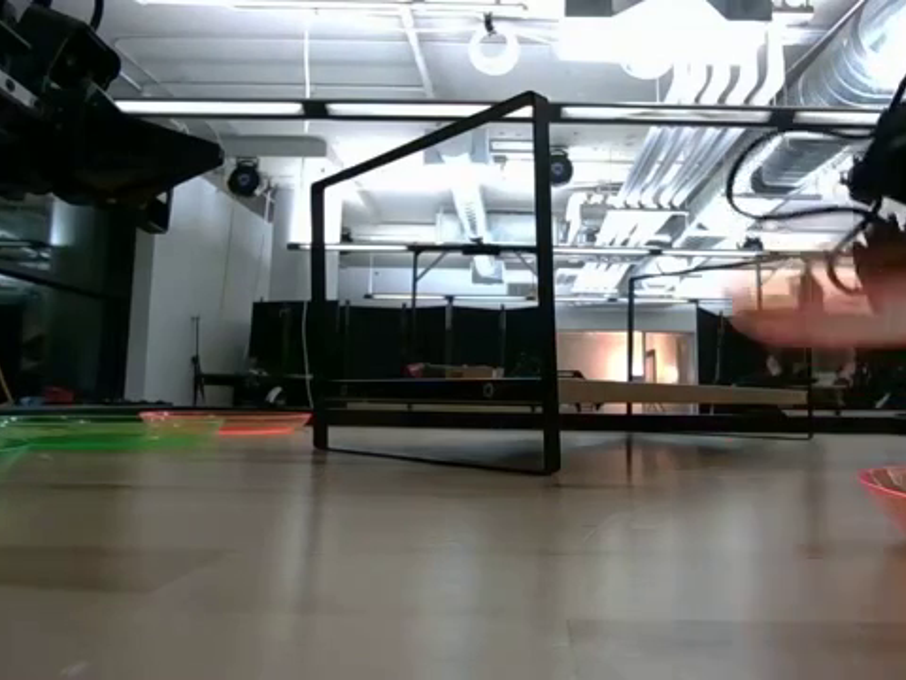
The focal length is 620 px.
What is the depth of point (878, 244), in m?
0.426
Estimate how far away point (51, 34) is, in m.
0.373
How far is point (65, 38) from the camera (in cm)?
37.7
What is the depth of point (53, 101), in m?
0.356
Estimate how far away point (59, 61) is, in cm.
37.9
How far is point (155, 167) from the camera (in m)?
0.377
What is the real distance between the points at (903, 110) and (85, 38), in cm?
56.9
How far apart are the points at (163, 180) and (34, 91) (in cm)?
7.9
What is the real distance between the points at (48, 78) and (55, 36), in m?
0.025
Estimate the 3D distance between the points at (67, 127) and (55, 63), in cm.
5.7
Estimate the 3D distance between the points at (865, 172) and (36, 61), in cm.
55.9
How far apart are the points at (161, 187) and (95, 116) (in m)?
0.052
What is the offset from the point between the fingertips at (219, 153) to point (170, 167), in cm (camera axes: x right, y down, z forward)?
-2.5, 1.2, -1.2
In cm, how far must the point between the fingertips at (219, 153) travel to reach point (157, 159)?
3.5
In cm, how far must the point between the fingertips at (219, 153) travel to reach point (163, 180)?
4.0
